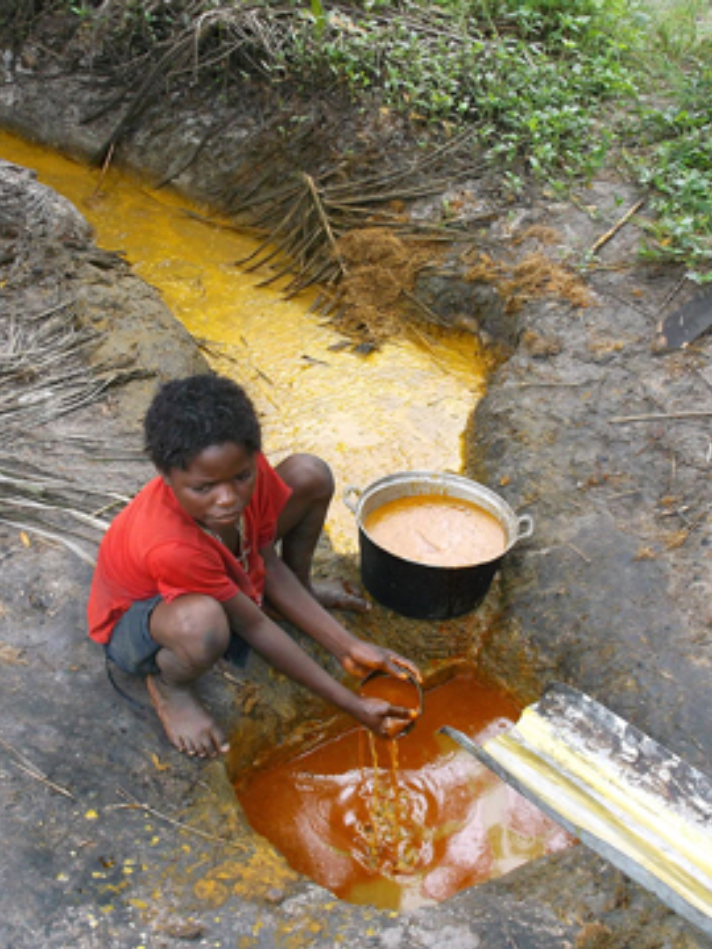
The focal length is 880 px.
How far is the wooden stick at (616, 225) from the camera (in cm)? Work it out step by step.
Opposite edges: (643, 199), (587, 256)
True span ≈ 40.3 cm
Span in the image = sqrt((643 - 587)^2 + (256 - 199)^2) = 80 px
Depth = focal length * true span / span in the image = 880 * 40.3 / 80 = 443.3 cm
